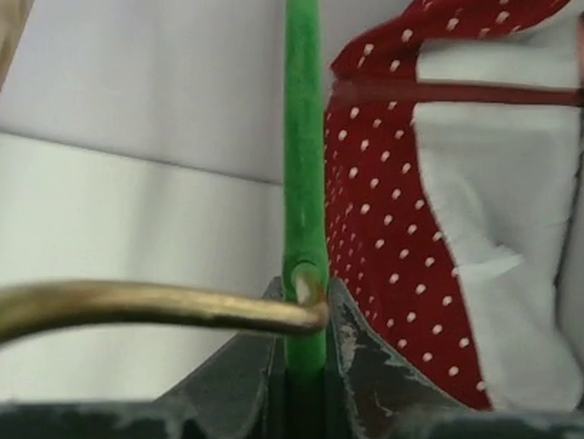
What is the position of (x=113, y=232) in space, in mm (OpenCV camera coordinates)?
(-147, 10, 516)

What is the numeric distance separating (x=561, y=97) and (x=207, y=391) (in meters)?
0.258

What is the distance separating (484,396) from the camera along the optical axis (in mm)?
292

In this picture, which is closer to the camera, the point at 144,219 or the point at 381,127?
the point at 381,127

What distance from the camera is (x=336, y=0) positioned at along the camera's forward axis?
383mm

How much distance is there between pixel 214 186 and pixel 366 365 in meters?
0.478

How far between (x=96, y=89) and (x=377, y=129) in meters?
0.246

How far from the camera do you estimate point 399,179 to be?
326 millimetres

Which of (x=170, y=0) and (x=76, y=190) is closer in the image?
(x=170, y=0)

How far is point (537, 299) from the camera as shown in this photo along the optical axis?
1.006 feet

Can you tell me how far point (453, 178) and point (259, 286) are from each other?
25.4 centimetres

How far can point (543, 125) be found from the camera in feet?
0.949

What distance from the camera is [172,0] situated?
1.270 ft

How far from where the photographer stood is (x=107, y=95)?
47.6 centimetres

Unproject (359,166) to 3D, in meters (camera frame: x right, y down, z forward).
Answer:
(0.037, -0.029, 0.338)

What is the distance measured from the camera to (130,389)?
473 millimetres

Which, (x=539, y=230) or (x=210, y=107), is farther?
(x=210, y=107)
